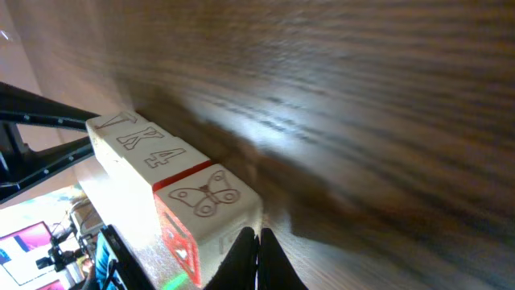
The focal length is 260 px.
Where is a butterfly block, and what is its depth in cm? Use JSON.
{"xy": [208, 205], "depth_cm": 9.6}
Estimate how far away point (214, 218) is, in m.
0.09
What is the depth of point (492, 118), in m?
0.04
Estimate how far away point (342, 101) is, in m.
0.06
